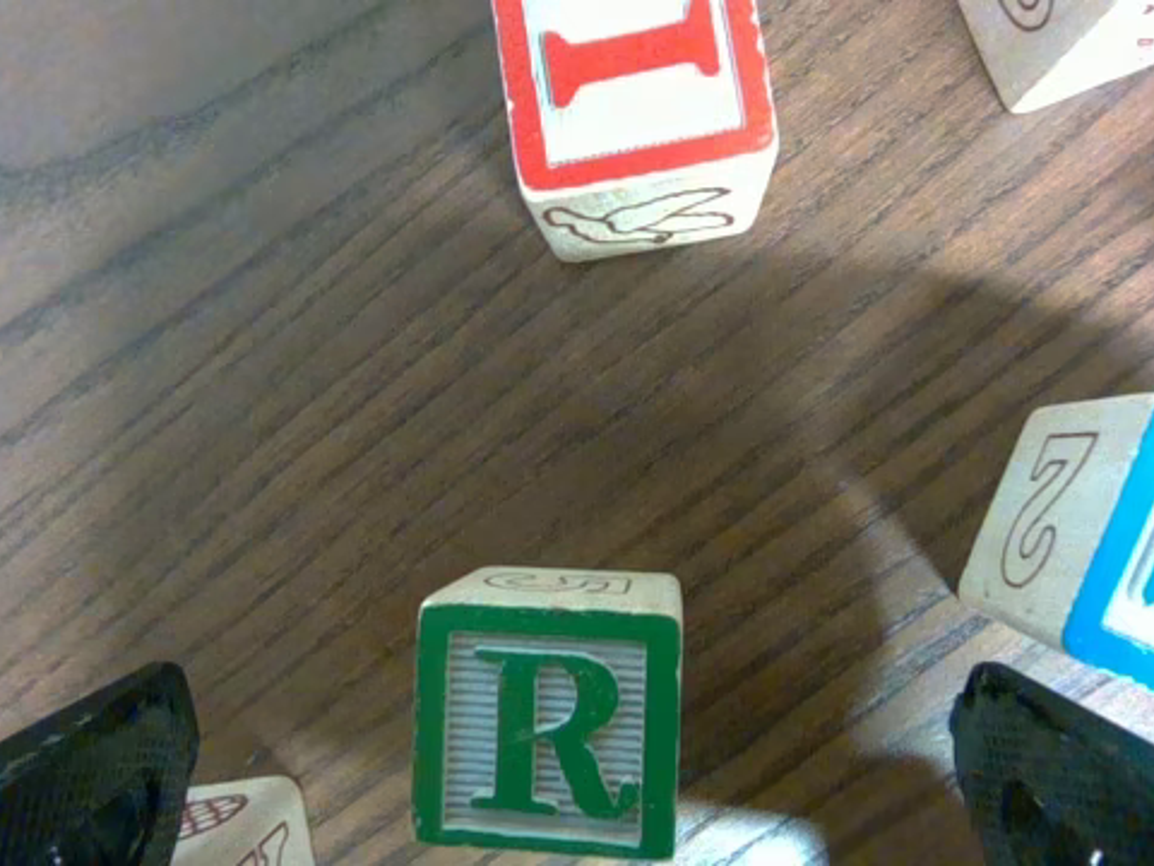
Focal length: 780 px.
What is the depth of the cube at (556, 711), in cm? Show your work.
True span ≈ 2.9 cm
Endpoints: (417, 705), (679, 717)
Apparent span = √((679 - 417)² + (717 - 705)²) = 262 px
Depth = focal length × true span / apparent span = 780 × 2.9 / 262 = 8.6 cm
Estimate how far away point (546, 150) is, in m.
0.09
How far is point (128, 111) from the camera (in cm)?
12.8
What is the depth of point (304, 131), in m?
0.12
